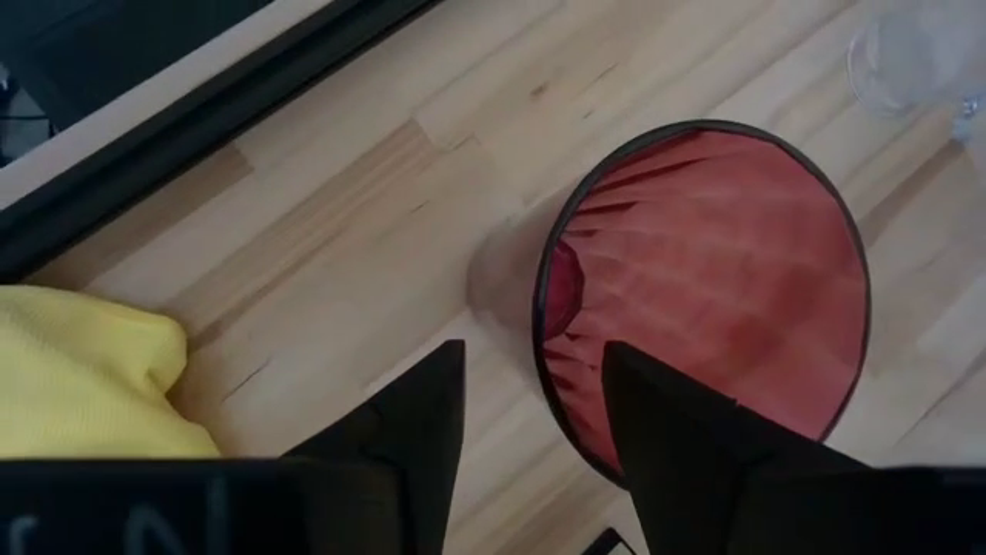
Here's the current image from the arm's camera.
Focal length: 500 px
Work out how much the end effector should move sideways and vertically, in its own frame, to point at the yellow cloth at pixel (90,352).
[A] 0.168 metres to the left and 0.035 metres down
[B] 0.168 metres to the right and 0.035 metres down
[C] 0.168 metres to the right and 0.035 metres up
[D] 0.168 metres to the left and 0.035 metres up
A
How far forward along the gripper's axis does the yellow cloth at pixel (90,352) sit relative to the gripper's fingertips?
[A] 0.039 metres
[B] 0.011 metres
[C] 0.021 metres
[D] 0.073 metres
D
